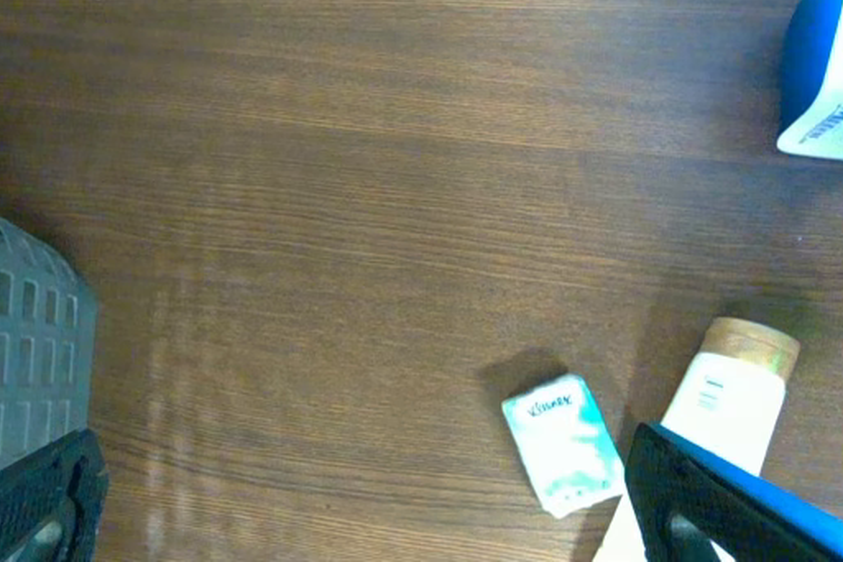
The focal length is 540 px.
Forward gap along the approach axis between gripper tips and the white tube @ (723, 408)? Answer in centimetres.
17.9
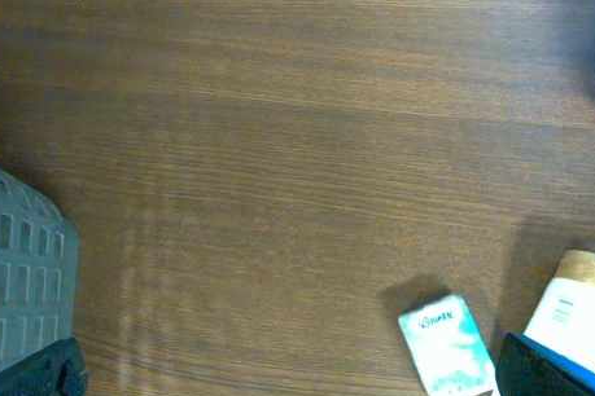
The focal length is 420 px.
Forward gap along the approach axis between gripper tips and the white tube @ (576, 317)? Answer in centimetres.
18.0
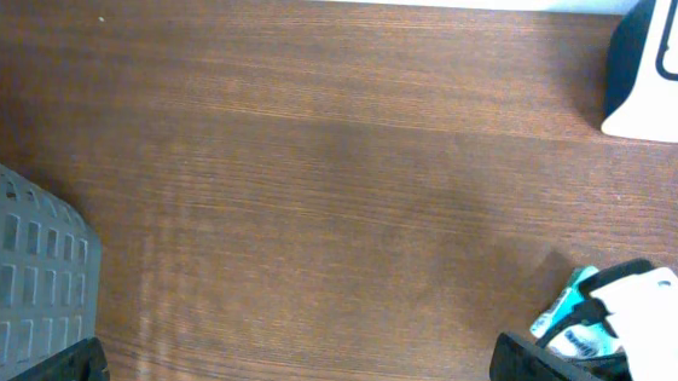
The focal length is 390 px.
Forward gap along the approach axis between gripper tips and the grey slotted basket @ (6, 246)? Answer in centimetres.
15.3
